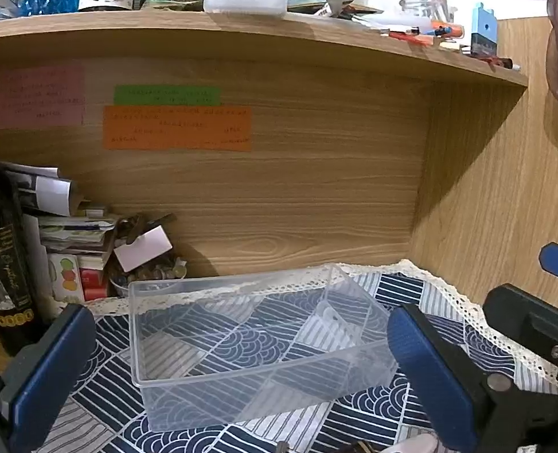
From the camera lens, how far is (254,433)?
27.8cm

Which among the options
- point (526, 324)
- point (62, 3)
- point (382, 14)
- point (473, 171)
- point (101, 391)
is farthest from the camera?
point (473, 171)

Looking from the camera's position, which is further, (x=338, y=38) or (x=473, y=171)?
(x=473, y=171)

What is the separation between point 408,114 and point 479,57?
0.749 feet

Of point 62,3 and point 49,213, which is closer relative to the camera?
point 62,3

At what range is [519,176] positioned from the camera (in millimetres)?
389

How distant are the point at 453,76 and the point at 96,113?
0.482 m

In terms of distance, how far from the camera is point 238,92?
0.463 meters

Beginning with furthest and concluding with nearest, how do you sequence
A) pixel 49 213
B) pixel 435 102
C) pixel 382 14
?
pixel 435 102
pixel 49 213
pixel 382 14

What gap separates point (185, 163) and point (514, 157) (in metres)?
0.461

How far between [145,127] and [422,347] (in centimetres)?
44.8

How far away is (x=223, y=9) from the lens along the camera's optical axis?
223 mm

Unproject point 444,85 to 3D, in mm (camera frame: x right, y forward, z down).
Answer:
(282, 508, -229)

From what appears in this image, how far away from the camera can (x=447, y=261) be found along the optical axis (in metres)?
0.540

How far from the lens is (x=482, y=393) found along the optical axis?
0.068 metres

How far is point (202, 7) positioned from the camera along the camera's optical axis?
9.51 inches

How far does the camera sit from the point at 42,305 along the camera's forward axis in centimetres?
34.3

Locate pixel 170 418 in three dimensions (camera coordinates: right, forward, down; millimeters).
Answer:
(-87, 256, 165)

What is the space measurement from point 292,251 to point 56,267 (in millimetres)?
361

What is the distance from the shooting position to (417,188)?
0.610m

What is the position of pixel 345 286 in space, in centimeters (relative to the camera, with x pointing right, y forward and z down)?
(8.3, 42.7, 7.4)

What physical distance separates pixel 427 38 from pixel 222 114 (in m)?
0.290

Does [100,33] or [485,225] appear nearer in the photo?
[100,33]
